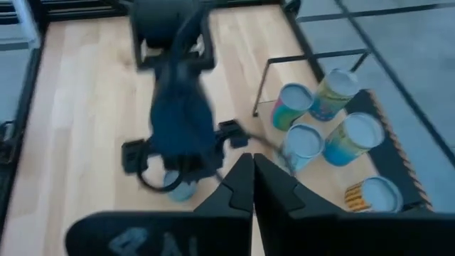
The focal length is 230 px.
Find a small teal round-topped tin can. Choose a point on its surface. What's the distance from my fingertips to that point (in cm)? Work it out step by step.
Where the fingertips would meet: at (249, 166), depth ≈ 10.9 cm
Small teal round-topped tin can: at (293, 104), depth ≈ 43.3 cm
Forward = object depth − fingertip depth = 43.3 − 10.9 = 32.4 cm
Right of the fingertips ≈ 11.4 cm
Down from the fingertips ≈ -6.1 cm
Straight-line distance = √(forward² + right² + down²) = √(32.4² + 11.4² + (-6.1)²) = 34.9 cm
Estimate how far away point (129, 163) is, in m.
0.300
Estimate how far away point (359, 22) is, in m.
2.101
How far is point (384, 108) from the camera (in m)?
1.642
